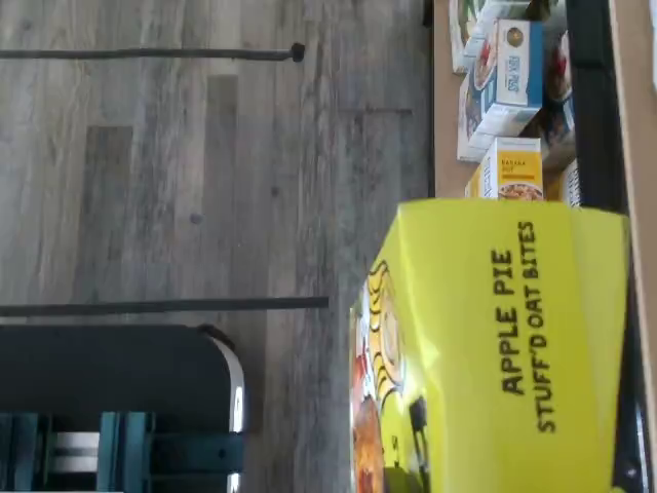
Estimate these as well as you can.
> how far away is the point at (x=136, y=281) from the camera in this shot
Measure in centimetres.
104.1 cm.
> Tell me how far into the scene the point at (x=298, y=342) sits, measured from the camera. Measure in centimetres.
101.4 cm.
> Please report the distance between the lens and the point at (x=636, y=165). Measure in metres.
0.322 m.
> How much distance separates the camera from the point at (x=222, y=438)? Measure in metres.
0.643 m.
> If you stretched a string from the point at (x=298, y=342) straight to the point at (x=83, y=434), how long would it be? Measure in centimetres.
41.5 cm.
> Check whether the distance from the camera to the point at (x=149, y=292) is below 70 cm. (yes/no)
No.
